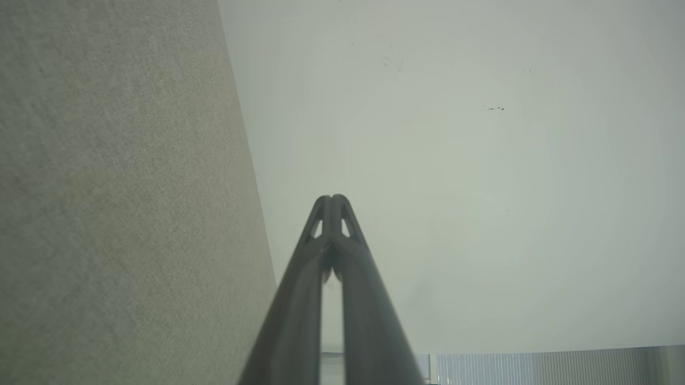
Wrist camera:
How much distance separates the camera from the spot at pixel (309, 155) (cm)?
Approximately 64.3 centimetres.
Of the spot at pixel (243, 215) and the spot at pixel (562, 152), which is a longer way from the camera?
The spot at pixel (562, 152).
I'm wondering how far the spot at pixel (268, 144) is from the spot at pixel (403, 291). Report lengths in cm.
Approximately 70.9 centimetres.
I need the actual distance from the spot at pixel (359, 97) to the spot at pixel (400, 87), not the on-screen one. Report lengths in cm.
Approximately 8.7 centimetres.
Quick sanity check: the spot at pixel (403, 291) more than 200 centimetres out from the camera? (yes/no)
No.
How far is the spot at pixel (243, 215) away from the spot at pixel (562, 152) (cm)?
Approximately 74.5 centimetres.
